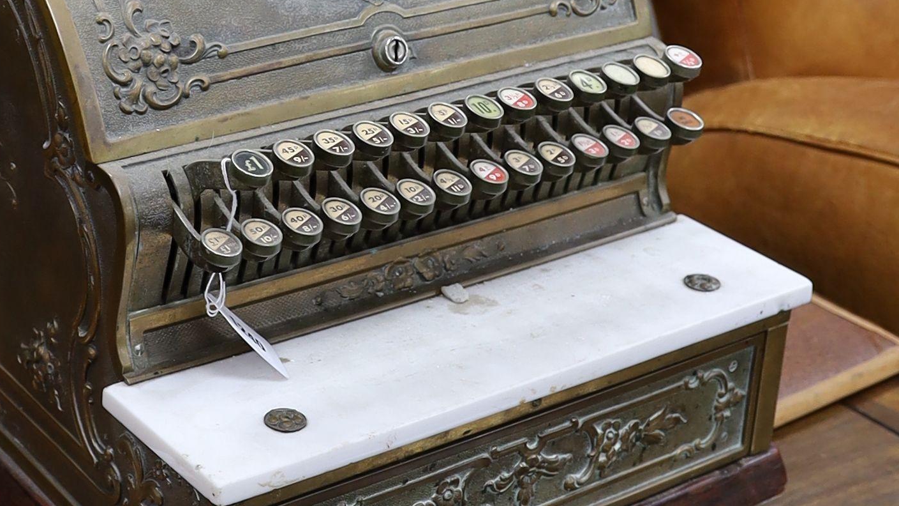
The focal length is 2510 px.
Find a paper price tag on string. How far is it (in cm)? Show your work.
Position in the image: (230, 316)
Edges: (222, 161), (279, 374)
Apparent span = √((279 − 222)² + (374 − 161)²) = 220 px
True span ≈ 12.1 cm
Distance from the camera = focal length × true span ÷ apparent span = 2510 × 12.1 ÷ 220 = 138.1 cm
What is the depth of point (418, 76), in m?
1.46
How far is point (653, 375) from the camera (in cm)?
146.0
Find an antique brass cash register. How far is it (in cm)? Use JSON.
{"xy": [272, 147], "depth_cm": 138.8}
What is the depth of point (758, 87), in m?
1.84
